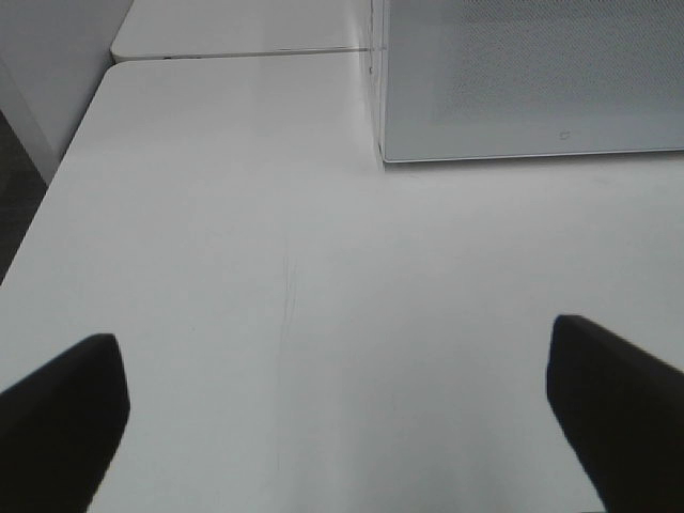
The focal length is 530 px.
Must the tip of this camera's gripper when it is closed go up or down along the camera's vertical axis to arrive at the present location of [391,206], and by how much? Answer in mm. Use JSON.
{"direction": "up", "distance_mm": 57}

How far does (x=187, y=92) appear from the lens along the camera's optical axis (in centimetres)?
65.3

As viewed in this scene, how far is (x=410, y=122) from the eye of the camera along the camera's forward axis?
48.6 centimetres

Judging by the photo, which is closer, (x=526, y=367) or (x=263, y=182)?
(x=526, y=367)

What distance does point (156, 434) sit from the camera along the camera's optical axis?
14.51 inches

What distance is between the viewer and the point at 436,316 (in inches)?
16.61

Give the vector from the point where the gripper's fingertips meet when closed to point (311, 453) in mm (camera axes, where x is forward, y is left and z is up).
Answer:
(234, 19, -116)

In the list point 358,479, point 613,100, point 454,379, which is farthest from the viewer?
point 613,100

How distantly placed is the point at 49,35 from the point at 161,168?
0.623 feet

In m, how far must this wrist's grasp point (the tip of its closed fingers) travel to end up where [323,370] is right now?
0.284

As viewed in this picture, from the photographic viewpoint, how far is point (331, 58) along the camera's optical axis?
0.690m

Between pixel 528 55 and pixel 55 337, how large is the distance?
0.451m

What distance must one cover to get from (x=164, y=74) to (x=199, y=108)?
98 millimetres

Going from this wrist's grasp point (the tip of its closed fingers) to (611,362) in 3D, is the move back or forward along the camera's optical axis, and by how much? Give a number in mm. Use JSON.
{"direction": "back", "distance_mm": 23}

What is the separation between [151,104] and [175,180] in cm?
14.9

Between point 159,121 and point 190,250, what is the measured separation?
0.212 m

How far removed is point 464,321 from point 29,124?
0.473 meters

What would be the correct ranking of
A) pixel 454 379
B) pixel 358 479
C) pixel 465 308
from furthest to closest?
1. pixel 465 308
2. pixel 454 379
3. pixel 358 479

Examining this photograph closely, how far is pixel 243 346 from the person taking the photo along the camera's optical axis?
41.1 cm

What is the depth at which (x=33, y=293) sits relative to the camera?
45.6cm

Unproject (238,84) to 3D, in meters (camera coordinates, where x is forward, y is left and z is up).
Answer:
(0.659, 0.126, 0.185)

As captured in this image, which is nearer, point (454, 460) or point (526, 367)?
point (454, 460)

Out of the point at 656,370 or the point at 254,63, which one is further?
the point at 254,63

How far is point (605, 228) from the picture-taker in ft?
1.559

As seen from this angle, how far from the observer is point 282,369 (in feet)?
1.304

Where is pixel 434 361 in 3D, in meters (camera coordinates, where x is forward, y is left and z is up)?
(0.396, -0.071, -0.096)

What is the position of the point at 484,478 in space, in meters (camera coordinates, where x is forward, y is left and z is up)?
(0.339, -0.092, -0.156)
